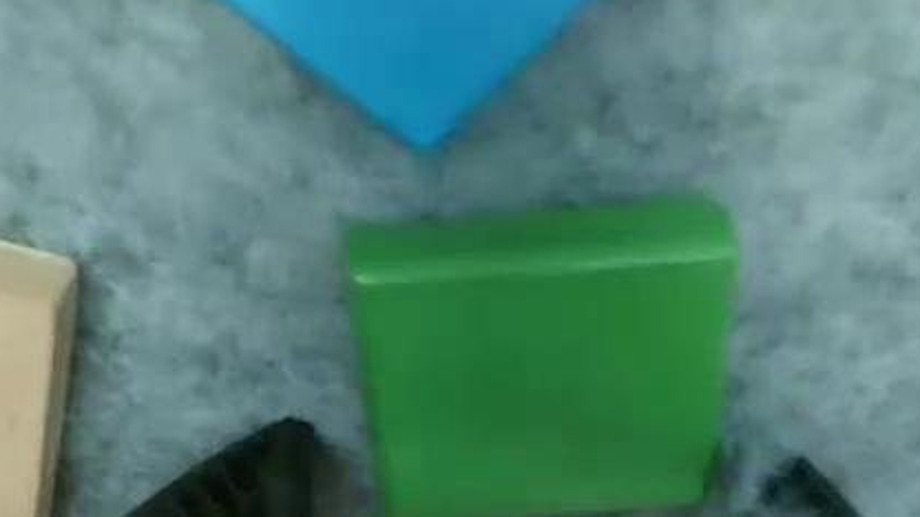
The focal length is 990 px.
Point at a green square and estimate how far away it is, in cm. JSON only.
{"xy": [542, 370], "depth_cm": 9.6}
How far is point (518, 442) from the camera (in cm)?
10.2
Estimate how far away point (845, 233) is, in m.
0.098
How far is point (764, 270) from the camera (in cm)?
10.1
